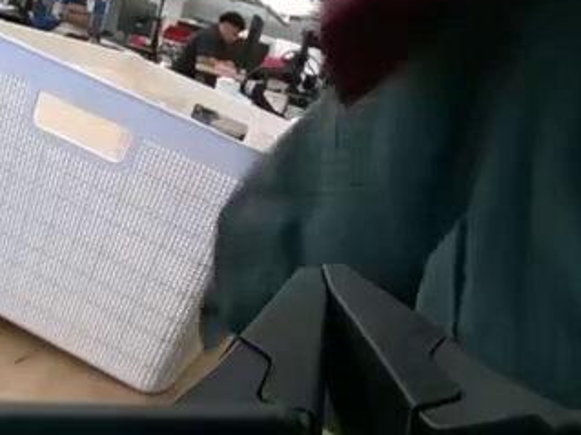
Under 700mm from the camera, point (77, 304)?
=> yes
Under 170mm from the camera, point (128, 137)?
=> no
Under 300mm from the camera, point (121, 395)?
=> no
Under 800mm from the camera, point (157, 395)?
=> yes
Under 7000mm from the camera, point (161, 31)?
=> yes
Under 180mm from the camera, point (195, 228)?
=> no
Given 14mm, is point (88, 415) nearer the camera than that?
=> no
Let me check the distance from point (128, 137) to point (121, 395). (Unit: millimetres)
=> around 207mm
